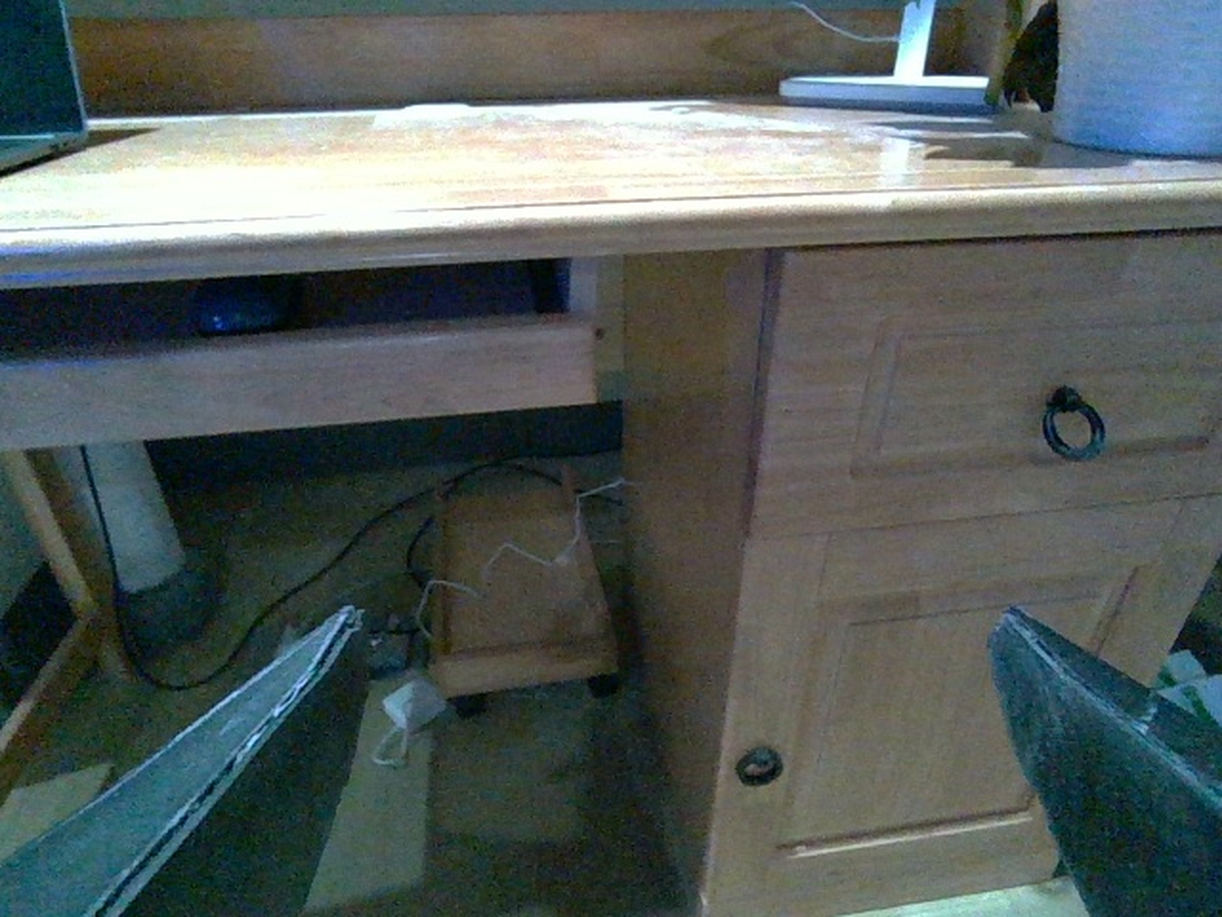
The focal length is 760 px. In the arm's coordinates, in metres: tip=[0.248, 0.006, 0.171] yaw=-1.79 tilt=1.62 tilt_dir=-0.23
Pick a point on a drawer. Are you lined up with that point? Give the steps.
Drawer: at (993, 354)
Going straight down, the gripper lands at: (670, 694)
Gap right in the image ≈ 0.217 m
Gap up in the image ≈ 0.353 m
Image right, in the arm's axes = (cos(yaw), sin(yaw)) = (cos(-1.79), sin(-1.79)) = (-0.217, -0.976)
Image up, in the arm's axes = (-sin(yaw), cos(yaw)) = (0.976, -0.217)
Move = gap right × image right + gap up × image up = 0.217 × (-0.217, -0.976) + 0.353 × (0.976, -0.217) = (0.297, -0.288) m
Target = tip + move = (0.248, 0.006) + (0.297, -0.288) = (0.545, -0.282) m
Length of the move = √(0.297² + (-0.288)²) = 0.414 m
Lined up (within 0.02 m)? 0.414 ≥ 0.02, so no
